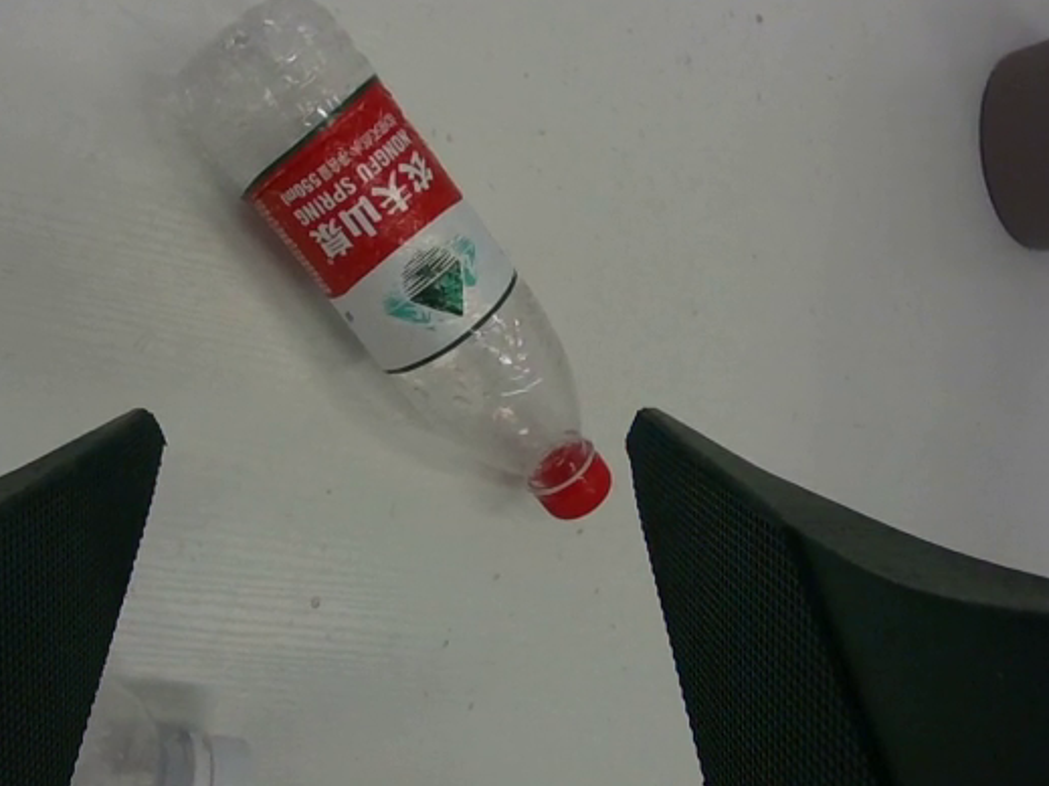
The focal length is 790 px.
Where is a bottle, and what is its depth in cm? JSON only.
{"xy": [290, 112], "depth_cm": 24.8}
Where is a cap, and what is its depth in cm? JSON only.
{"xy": [573, 477], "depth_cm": 31.8}
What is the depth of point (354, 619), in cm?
31.3
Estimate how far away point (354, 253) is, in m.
0.26
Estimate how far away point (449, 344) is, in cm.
27.5
